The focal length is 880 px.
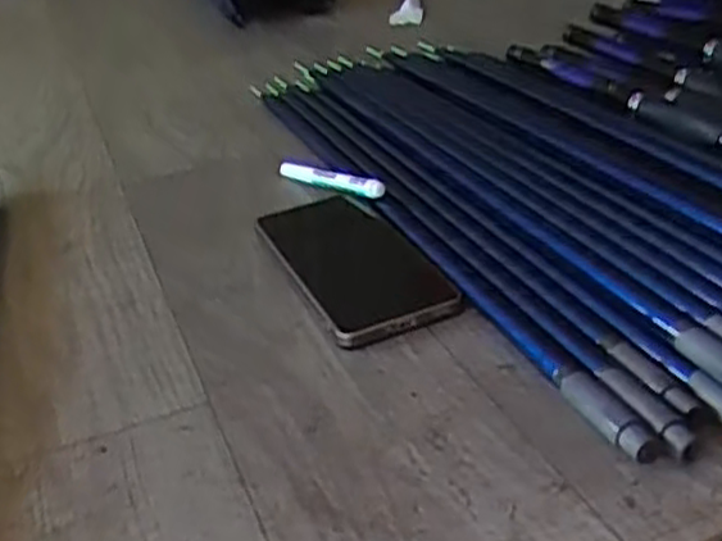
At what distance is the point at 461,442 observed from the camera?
1.310 feet

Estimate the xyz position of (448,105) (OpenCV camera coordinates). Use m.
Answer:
(0.073, -0.138, 0.740)

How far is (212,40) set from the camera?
3.384ft

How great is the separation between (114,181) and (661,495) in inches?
19.64

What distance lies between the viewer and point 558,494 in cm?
36.6

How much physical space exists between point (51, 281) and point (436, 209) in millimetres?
258

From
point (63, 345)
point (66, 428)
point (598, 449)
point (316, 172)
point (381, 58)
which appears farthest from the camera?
point (381, 58)

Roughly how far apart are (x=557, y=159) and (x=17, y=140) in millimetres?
494

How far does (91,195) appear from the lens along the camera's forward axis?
0.688 m

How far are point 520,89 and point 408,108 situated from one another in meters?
0.105

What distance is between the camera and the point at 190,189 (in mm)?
672

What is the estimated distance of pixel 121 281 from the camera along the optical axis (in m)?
0.563

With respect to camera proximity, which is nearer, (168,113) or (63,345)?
(63,345)

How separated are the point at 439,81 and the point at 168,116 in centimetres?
25.4

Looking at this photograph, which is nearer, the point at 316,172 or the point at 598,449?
the point at 598,449

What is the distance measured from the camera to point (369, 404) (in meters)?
0.430

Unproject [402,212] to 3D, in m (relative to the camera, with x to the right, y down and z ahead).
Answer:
(0.028, -0.040, 0.600)

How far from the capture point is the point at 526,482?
37.4 centimetres

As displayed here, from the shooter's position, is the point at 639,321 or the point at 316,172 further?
the point at 316,172

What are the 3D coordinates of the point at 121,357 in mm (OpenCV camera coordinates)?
(-132, 48, 486)

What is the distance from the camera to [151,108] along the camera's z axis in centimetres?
84.3

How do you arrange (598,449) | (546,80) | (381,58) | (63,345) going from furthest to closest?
(381,58), (546,80), (63,345), (598,449)

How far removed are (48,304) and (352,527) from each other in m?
0.287
